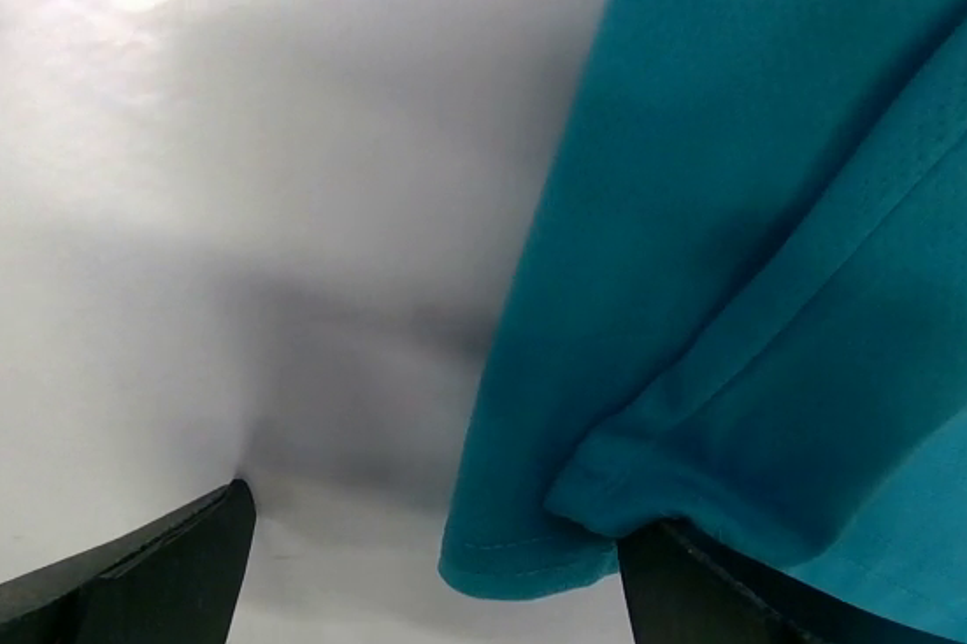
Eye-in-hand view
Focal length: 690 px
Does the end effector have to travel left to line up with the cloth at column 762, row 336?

no

